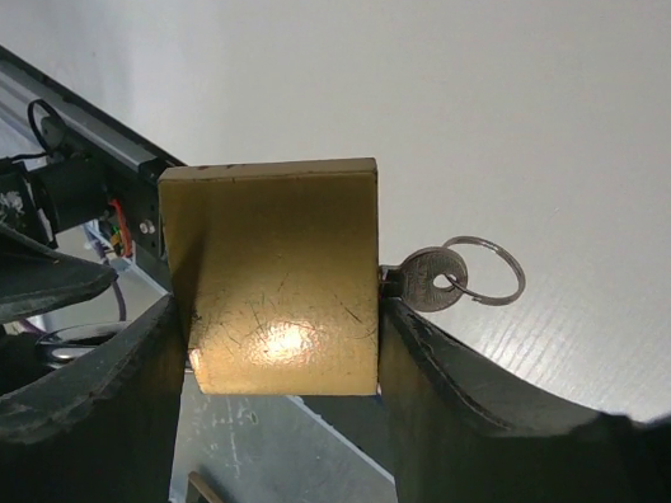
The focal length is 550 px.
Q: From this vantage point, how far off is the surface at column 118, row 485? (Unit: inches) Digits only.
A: 3.3
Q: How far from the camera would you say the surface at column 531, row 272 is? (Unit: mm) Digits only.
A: 288
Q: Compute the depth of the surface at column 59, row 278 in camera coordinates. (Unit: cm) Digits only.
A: 16.4
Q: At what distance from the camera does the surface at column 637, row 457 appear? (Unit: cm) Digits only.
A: 4.5
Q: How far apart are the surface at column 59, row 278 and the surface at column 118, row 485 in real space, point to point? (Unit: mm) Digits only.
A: 100
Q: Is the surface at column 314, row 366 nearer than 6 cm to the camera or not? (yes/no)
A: no
